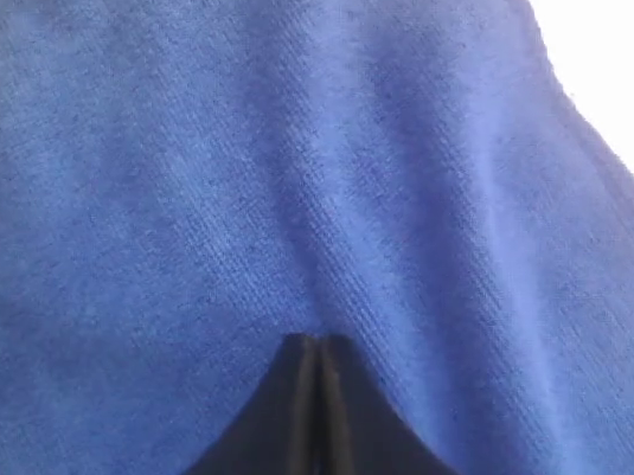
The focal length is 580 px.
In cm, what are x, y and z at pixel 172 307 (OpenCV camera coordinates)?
(-2.8, 1.4, 11.5)

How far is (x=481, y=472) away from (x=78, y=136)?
0.104 meters

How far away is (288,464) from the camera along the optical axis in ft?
0.242

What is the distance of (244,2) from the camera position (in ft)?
0.401

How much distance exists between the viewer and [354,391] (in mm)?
94

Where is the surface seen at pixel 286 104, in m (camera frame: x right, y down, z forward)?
(-0.006, -0.027, 0.118)

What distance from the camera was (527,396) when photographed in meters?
0.111

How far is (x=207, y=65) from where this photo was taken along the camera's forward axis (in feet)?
0.398

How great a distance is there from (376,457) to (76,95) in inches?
3.68

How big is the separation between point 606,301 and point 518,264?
0.019 meters

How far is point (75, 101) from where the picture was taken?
0.121 meters

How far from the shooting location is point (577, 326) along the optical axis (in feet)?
0.385

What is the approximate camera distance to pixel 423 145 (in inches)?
4.63

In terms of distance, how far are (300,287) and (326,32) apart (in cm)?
5.3

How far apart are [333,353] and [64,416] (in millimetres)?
54

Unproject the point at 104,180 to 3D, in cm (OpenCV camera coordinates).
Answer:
(-4.3, -1.2, 11.9)

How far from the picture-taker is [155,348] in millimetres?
114

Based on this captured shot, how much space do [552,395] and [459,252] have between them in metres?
0.032
